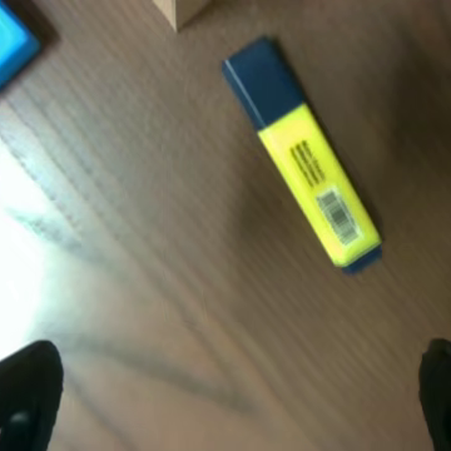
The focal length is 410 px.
Please tell me how long the yellow highlighter is. A rough figure will do.
Answer:
11 cm.
Does the yellow highlighter have a width larger than 1.4 cm?
Answer:
Yes.
